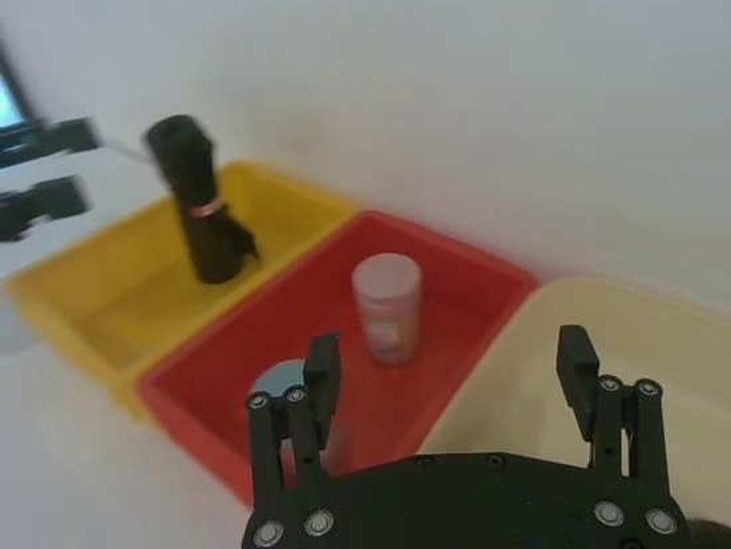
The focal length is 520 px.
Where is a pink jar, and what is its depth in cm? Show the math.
Pixel: (386, 279)
Edge pixels: (386, 253), (386, 363)
Apparent size = 363 − 253 = 110 px
True size ≈ 8.9 cm
Depth = focal length × true size / apparent size = 520 × 8.9 / 110 = 42.1 cm
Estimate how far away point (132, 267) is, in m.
0.494
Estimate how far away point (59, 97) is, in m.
0.767
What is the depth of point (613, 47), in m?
0.303
